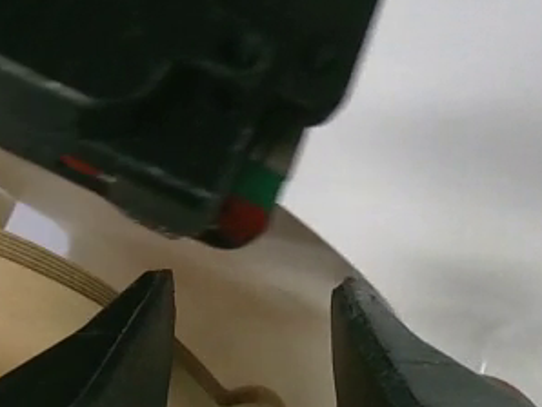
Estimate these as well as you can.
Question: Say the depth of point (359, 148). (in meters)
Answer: The depth is 0.504 m.

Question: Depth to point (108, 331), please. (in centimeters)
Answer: Its depth is about 10.9 cm.

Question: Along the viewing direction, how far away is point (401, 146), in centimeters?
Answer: Estimated at 48.1 cm.

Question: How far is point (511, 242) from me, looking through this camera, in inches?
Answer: I'd estimate 17.3 in.

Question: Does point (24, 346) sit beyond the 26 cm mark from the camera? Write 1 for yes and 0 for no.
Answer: 0

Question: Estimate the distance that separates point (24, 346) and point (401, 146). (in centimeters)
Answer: That's roughly 36.1 cm.

